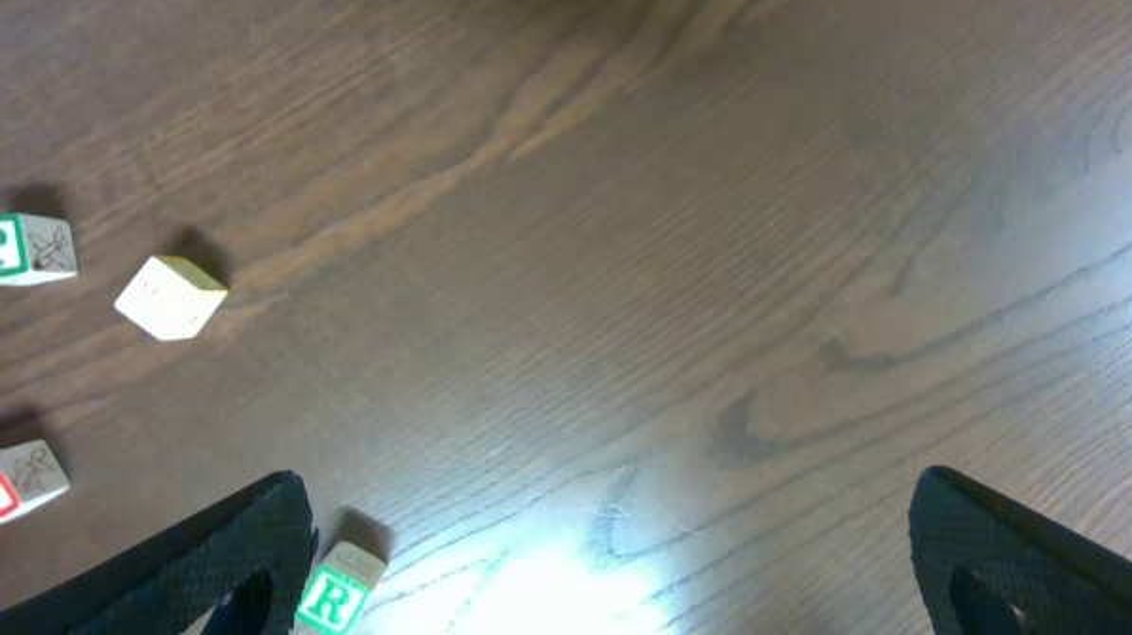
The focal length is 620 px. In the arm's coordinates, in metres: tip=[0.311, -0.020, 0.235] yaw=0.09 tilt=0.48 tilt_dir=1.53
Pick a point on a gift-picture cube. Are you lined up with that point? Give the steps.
Gift-picture cube: at (35, 484)
Where the gripper would land: (572, 376)
Error right in the image ~ -0.265 m
Error up in the image ~ -0.052 m
Image right, in the arm's axes = (cos(yaw), sin(yaw)) = (cos(0.09), sin(0.09)) = (0.996, 0.090)
Image up, in the arm's axes = (-sin(yaw), cos(yaw)) = (-0.090, 0.996)
Move = error right * image right + error up * image up = -0.265 * (0.996, 0.090) + (-0.052) * (-0.090, 0.996) = (-0.259, -0.076) m
New position = tip + move = (0.311, -0.020) + (-0.259, -0.076) = (0.052, -0.096) m
Distance to move = sqrt((-0.259)**2 + (-0.076)**2) = 0.270 m
Lined up (within 0.02 m)? 0.270 >= 0.02, so no
